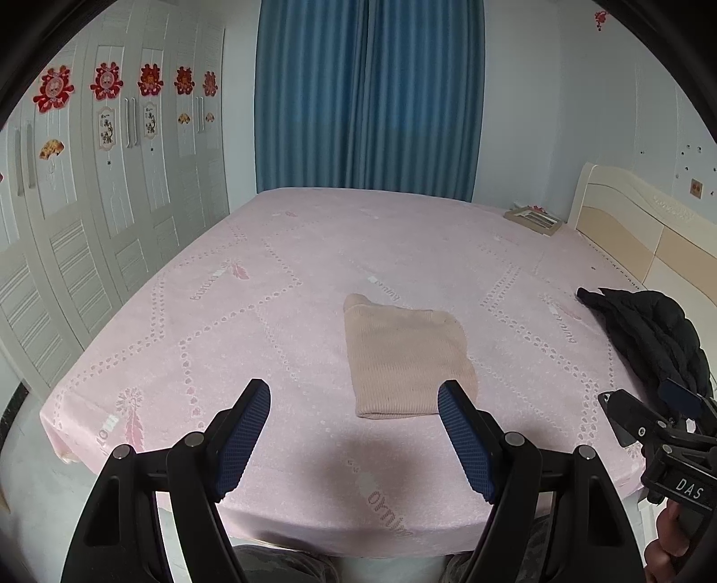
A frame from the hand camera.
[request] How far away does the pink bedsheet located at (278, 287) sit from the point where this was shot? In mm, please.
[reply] 693
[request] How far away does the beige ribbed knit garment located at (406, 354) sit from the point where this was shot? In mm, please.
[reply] 449
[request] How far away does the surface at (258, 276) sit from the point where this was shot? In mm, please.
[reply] 739
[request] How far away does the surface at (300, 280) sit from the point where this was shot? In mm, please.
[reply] 724
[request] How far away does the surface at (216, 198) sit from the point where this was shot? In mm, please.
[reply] 2146
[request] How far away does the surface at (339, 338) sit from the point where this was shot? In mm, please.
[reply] 554
